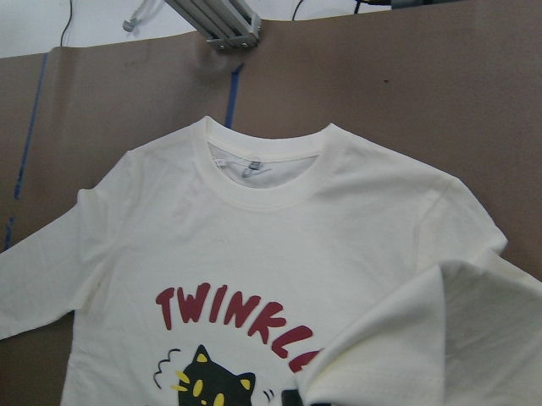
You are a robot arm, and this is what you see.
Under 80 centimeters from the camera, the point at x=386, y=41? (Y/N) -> Y
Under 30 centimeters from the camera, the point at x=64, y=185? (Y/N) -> N
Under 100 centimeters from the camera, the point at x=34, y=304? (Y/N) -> Y
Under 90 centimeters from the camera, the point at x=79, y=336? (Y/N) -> Y
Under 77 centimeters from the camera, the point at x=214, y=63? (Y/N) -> Y
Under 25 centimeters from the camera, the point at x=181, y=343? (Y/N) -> N
